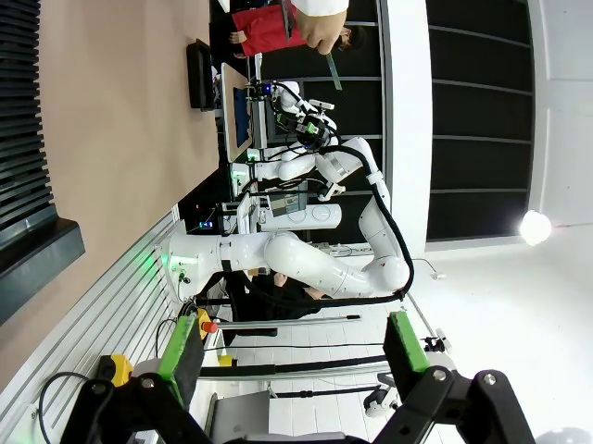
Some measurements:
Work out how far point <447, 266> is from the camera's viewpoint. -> 485.9 centimetres
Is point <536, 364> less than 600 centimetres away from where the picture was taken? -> yes
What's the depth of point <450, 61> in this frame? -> 435.8 centimetres
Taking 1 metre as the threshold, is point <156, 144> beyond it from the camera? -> no
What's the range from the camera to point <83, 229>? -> 33.1 centimetres
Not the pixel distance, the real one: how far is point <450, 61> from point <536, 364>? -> 437.6 centimetres
